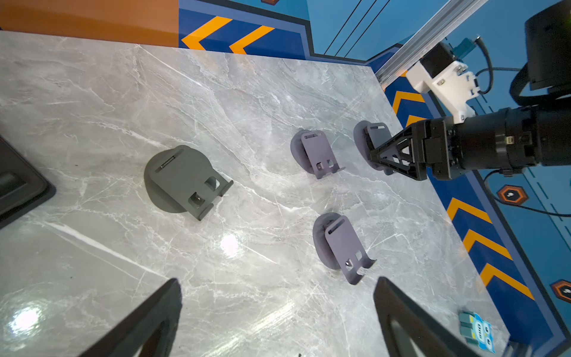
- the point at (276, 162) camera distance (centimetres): 33
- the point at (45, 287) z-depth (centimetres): 18
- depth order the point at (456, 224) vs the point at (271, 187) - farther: point at (456, 224)
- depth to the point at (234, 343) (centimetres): 23
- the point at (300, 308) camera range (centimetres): 27
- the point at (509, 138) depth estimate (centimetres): 20
